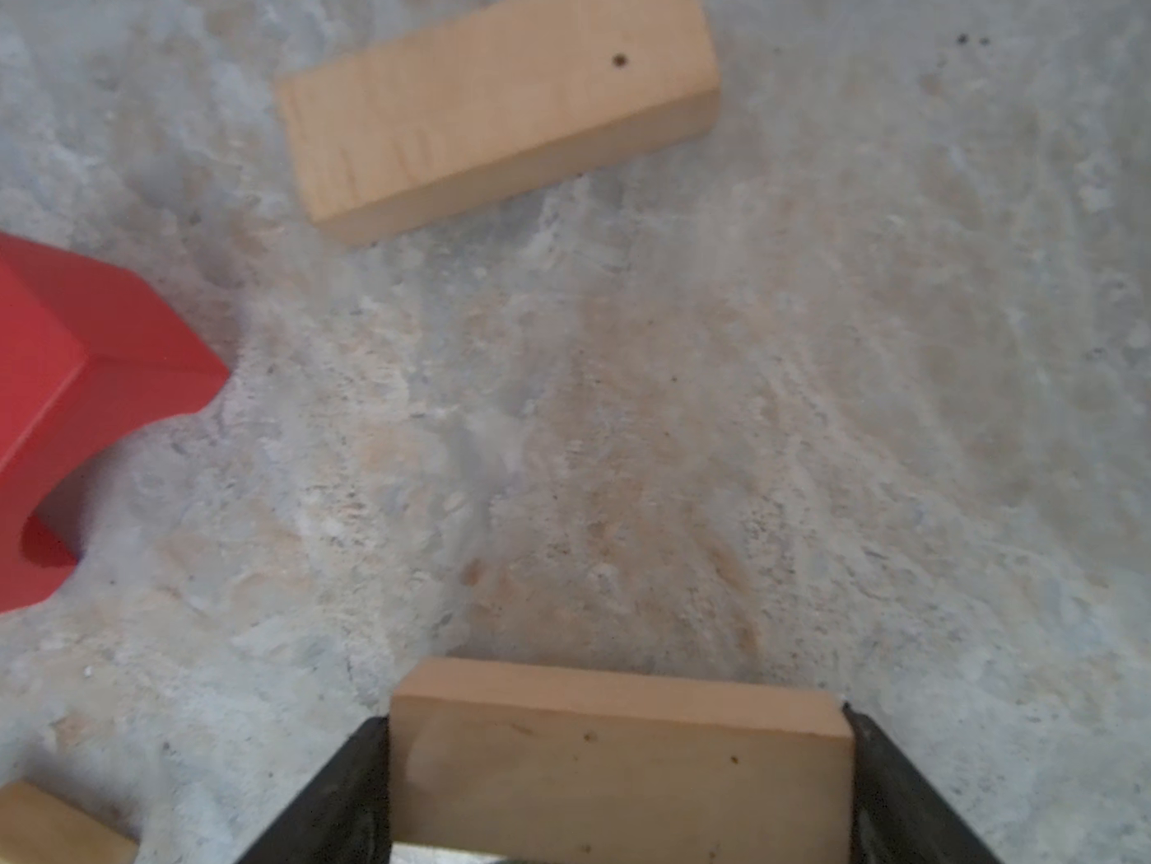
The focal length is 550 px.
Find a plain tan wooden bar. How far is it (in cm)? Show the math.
Pixel: (684, 778)
Edges: (391, 754), (851, 794)
Size in pixels = sqrt((851 - 391)**2 + (794 - 754)**2) = 462 px
True size ~ 7.1 cm
Depth = focal length * true size / size in pixels = 550 * 7.1 / 462 = 8.5 cm
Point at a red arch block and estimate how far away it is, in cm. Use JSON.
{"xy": [31, 353], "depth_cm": 8.4}
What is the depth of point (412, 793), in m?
0.088
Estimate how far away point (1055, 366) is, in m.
0.103
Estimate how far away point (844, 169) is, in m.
0.105
